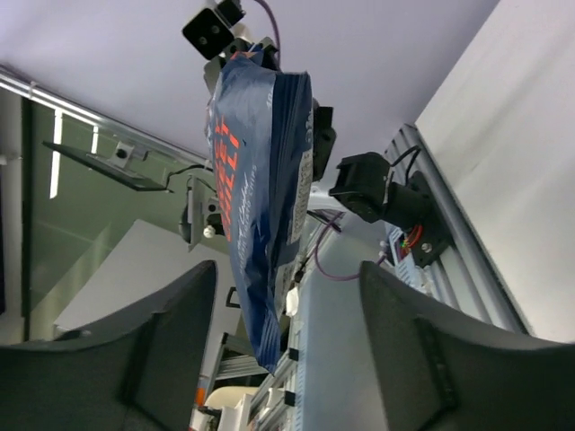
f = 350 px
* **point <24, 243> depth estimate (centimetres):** 336
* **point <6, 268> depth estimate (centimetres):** 341
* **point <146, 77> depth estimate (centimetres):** 79
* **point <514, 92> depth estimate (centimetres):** 47
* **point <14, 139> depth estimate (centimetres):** 277
